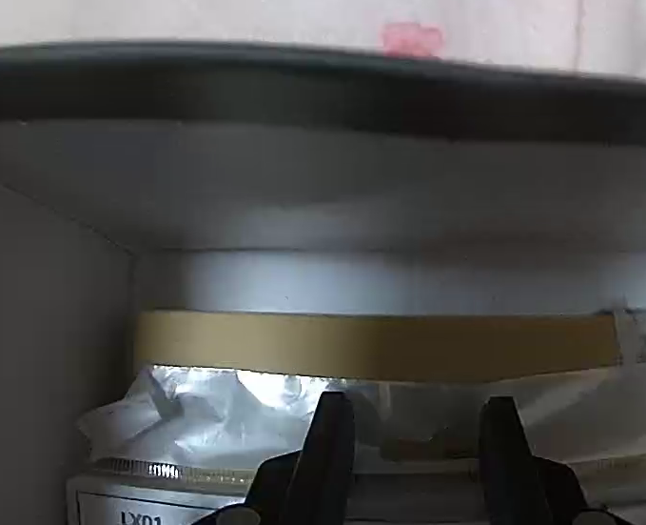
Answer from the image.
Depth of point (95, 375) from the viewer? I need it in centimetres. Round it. 13 cm
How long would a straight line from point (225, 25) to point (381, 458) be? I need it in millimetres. 126 mm
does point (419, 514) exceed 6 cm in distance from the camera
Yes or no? Yes
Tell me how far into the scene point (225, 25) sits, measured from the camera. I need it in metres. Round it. 0.16 m
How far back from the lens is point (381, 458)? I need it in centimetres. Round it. 11 cm
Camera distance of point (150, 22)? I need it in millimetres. 163 mm
